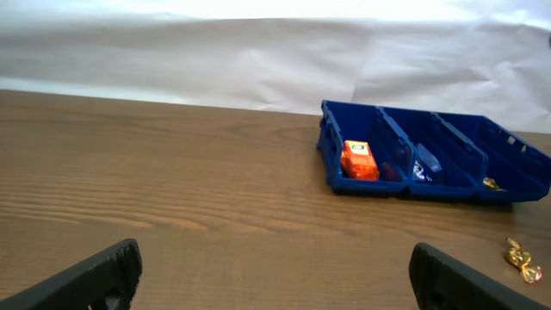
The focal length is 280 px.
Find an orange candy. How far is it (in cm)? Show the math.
Location: (358, 164)
Opposite edges: (341, 158), (374, 161)
Apparent size = sqrt((374 - 341)**2 + (161 - 158)**2) = 33 px
True size ~ 4.6 cm
Depth = focal length * true size / apparent size = 280 * 4.6 / 33 = 39.0 cm
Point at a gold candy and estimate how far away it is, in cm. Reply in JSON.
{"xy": [517, 257], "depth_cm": 31.5}
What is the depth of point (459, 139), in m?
0.406
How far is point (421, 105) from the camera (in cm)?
61.6
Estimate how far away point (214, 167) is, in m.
0.428
